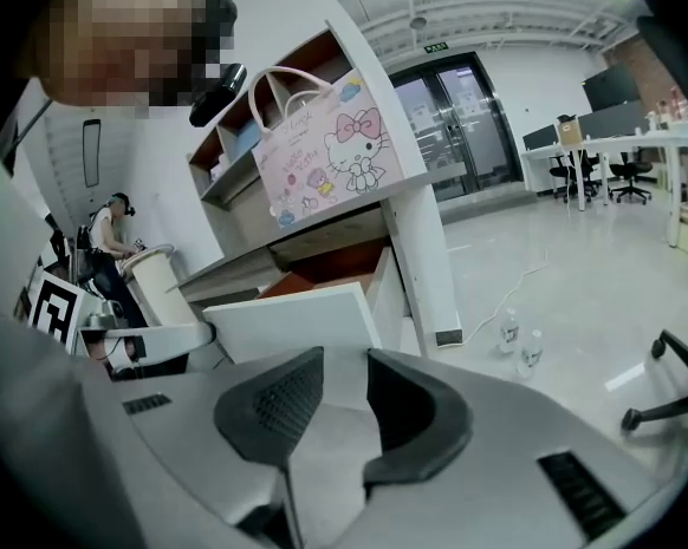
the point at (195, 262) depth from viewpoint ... 1.25 m.
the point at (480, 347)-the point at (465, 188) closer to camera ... The point at (480, 347).
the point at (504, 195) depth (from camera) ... 2.15 m.
